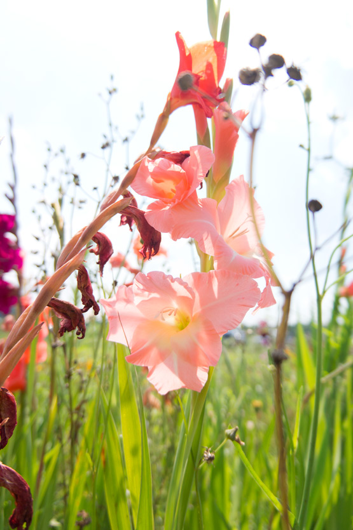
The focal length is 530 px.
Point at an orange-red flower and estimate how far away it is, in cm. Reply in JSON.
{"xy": [194, 82], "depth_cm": 33.9}
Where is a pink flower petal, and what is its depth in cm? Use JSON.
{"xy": [240, 217], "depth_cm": 35.8}
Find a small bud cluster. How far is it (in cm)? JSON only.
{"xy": [268, 66], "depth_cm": 33.3}
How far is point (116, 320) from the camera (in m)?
0.35
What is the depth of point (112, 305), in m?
0.34
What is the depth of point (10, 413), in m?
0.29
